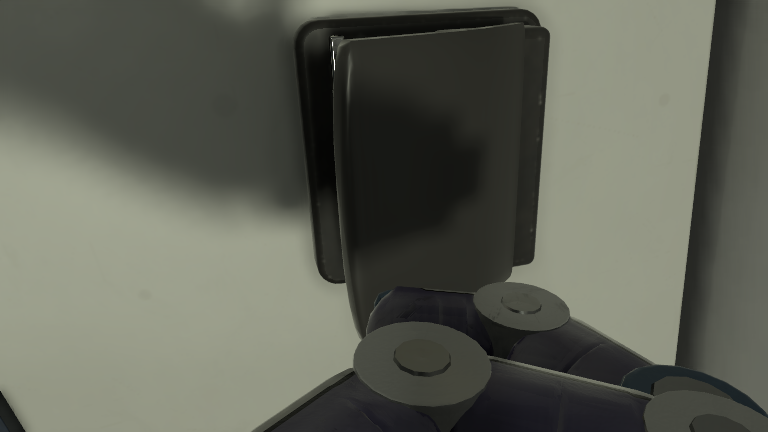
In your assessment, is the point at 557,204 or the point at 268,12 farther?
the point at 557,204

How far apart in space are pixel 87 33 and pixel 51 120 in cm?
3.7

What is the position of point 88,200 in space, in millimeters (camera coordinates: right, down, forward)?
(-121, -6, 220)

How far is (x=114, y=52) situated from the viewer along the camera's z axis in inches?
7.98

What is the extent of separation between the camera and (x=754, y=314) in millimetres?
296

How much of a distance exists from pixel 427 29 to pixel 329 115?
52 mm

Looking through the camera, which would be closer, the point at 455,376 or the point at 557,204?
the point at 455,376

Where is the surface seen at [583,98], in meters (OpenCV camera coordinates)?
(0.097, -0.057, 0.261)

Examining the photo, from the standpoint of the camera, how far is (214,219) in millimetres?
236

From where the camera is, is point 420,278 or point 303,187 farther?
point 303,187

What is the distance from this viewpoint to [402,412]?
59 mm

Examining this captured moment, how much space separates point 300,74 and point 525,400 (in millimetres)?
173

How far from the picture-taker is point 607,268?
0.304m

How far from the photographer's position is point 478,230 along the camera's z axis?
0.671 feet

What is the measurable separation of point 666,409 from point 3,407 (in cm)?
27.5

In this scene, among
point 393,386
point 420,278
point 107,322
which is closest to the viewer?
point 393,386

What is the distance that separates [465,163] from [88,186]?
15.2 centimetres

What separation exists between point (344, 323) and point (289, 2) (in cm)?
15.3

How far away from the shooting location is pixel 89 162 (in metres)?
0.214

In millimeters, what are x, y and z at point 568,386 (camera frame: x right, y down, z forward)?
(22, 20, 64)

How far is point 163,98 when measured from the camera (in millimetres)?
213

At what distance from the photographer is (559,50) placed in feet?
0.816

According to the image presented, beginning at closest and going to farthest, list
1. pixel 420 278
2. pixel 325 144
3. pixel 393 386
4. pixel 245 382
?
1. pixel 393 386
2. pixel 420 278
3. pixel 325 144
4. pixel 245 382
